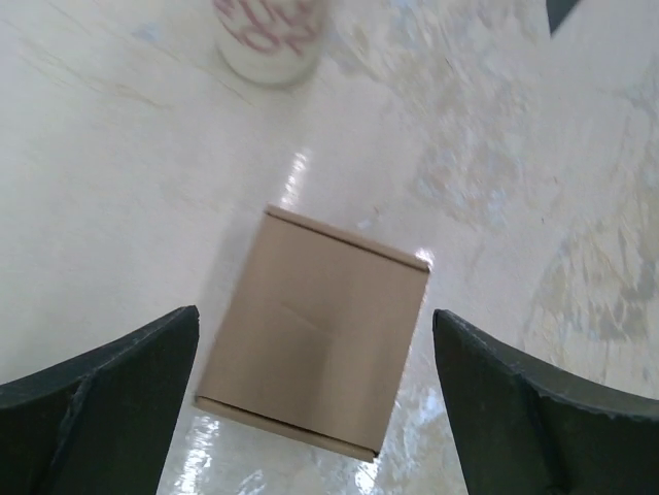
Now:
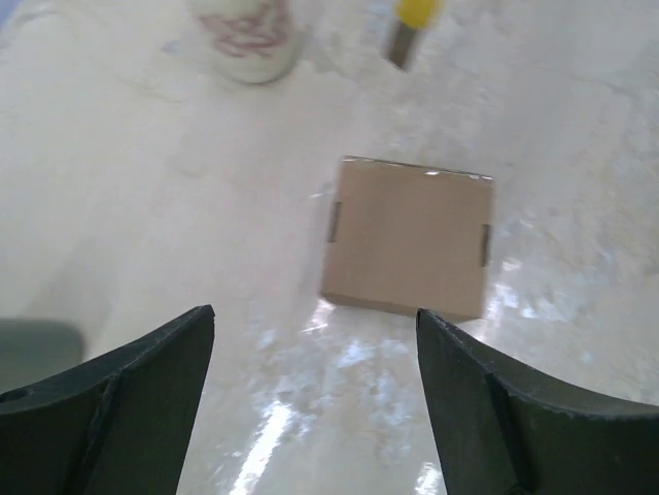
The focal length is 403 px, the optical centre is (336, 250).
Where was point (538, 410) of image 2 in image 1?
on the gripper
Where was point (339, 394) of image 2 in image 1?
[421, 457]
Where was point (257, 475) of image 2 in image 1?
out of view
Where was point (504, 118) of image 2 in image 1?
[543, 130]
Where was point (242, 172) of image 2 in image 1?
[268, 199]
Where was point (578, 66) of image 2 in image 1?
[600, 77]
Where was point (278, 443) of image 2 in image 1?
out of view
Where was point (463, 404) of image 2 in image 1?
on the gripper
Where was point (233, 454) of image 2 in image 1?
out of view
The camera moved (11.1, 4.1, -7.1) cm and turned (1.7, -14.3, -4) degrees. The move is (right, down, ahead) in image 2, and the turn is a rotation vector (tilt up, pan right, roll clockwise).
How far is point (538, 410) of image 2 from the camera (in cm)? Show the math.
In image 1: it moves with the camera, so can't triangulate
Depth ~ 6.2 cm
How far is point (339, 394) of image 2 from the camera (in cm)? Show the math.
In image 1: (421, 457)
Lens distortion: small
With the camera's turn undone = (421, 457) rotated by (-1.7, 14.3, 4) degrees = (519, 501)
Parallax in x = 519 - 339 = 180 px
Pixels from centre = 519 - 336 = 183 px
Depth = (focal length * move right - pixels from centre * move ahead) / parallax = (403 * 11.1 - 183 * (-7.1)) / 180 = (4473.3 - (-1299.3)) / 180 = 5772.6 / 180 = 32.1 cm
